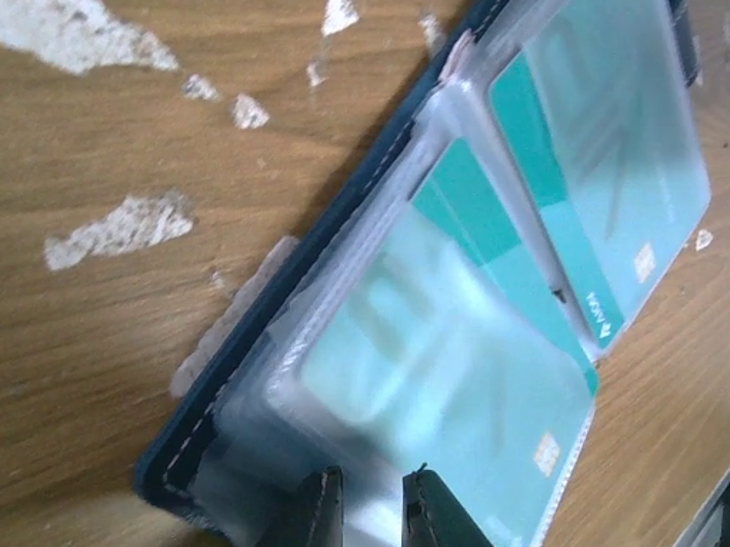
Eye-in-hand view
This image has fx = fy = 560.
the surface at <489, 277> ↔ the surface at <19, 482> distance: 8.3 cm.
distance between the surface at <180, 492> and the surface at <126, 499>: 0.7 cm.
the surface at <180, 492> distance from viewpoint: 8.1 cm.
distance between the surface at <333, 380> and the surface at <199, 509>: 2.8 cm.
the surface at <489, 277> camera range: 11.0 cm.
